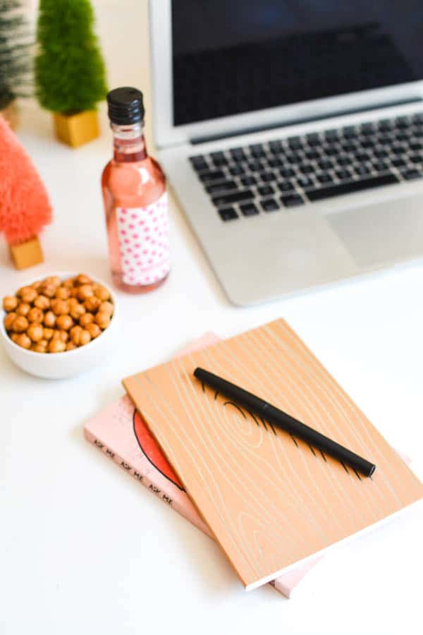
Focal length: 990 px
Please tell me the depth of the black pen as seen from the camera.
724mm
what depth is the pink book spine at
705mm
What is the true 3D distance from the black pen at column 285, row 422 to the polka dot bottle label at column 144, row 242?
193mm
Is the keyboard key at column 351, row 187 nearer the camera than the pink book, or is it the reverse?
the pink book
Estimate, in the real 3D scene, the distance from the keyboard key at column 351, row 187 to the spot at column 285, row 118.
109mm
Say whether the mini wine bottle is located less than 1100mm from the camera that shot this.
yep
